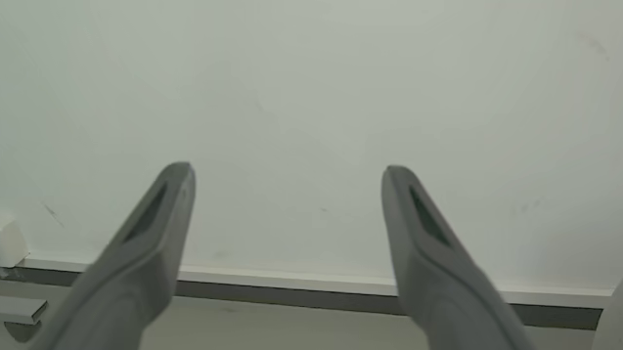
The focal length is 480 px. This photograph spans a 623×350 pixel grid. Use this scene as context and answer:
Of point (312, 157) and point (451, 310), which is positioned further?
point (312, 157)

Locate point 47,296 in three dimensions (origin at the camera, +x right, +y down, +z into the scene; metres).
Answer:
(-0.524, 0.241, 0.937)

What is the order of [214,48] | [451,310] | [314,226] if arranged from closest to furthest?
[451,310] → [214,48] → [314,226]

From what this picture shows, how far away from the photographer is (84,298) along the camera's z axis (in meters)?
0.074

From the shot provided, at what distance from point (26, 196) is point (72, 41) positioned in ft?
1.186

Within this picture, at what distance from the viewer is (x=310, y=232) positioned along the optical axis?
784 millimetres

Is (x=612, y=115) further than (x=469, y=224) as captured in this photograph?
No

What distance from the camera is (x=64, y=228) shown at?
3.042 feet

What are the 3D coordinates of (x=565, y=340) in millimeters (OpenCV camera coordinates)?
(375, 245, 725)

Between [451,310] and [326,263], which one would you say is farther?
[326,263]

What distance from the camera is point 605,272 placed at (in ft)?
2.265

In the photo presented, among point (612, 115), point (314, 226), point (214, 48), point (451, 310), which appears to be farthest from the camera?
point (314, 226)

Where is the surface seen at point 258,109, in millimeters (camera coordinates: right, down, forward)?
(-79, -98, 700)

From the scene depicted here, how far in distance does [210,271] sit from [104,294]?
0.828m

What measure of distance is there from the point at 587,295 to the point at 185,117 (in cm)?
65.4

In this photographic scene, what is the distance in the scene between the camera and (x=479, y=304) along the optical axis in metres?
0.077

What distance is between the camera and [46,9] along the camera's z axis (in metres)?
0.708

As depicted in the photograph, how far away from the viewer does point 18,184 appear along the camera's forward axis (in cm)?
90.3

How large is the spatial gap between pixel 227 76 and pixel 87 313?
0.643 metres

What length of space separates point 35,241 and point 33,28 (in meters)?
0.459

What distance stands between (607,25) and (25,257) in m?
1.087

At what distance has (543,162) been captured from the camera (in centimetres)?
63.6

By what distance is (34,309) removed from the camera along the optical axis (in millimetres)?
817
